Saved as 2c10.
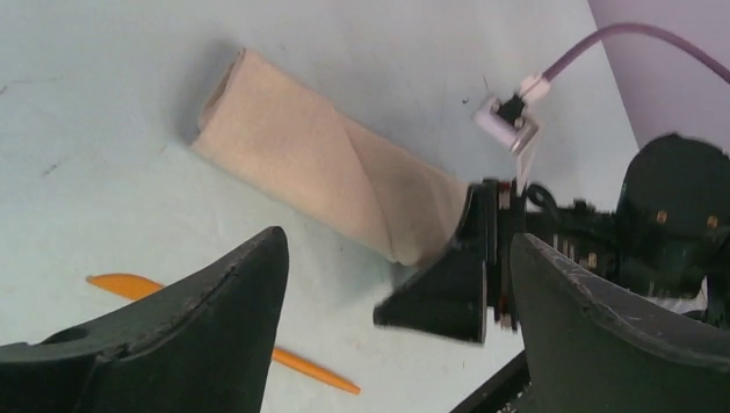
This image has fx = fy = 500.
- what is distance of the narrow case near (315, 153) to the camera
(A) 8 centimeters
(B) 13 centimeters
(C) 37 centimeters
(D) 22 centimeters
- (C)
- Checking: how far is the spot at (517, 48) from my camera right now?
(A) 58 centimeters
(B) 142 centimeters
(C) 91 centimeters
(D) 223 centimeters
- (A)
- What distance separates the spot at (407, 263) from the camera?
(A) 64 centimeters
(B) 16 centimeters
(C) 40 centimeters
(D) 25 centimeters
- (C)
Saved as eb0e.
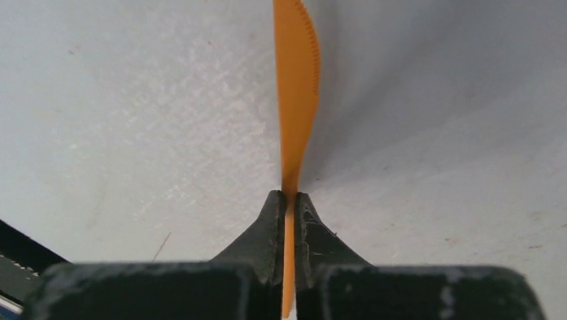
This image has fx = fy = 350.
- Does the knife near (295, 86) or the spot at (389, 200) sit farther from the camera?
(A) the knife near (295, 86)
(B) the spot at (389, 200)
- (B)
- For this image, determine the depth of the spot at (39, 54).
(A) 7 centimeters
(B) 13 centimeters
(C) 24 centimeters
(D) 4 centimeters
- (B)
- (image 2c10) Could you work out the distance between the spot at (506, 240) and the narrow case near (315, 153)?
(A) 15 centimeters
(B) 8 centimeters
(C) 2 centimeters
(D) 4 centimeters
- (A)
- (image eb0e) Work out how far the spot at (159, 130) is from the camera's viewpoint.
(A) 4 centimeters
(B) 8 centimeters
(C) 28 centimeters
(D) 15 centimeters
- (D)
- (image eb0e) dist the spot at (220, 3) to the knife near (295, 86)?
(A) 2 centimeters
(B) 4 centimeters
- (B)
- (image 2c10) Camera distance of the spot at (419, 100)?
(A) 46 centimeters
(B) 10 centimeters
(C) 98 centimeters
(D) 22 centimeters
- (A)
